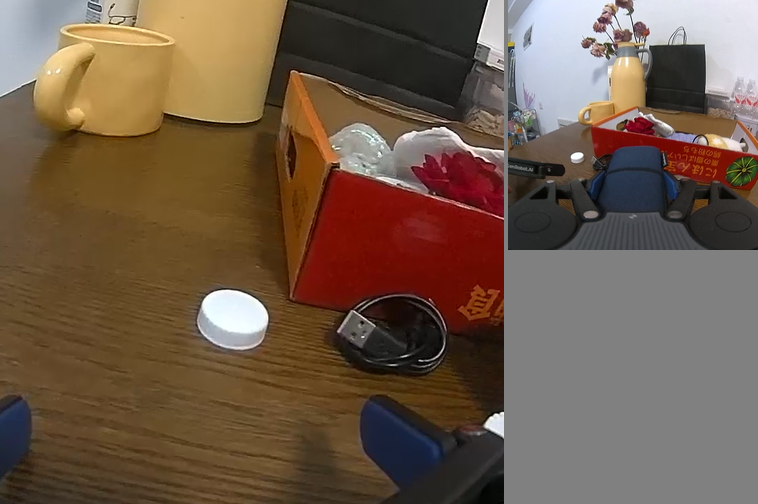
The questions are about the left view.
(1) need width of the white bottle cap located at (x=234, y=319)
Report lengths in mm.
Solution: approximately 30 mm
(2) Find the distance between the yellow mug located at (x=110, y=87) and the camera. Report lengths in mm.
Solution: approximately 374 mm
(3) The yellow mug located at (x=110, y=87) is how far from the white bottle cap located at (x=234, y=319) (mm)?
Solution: approximately 240 mm
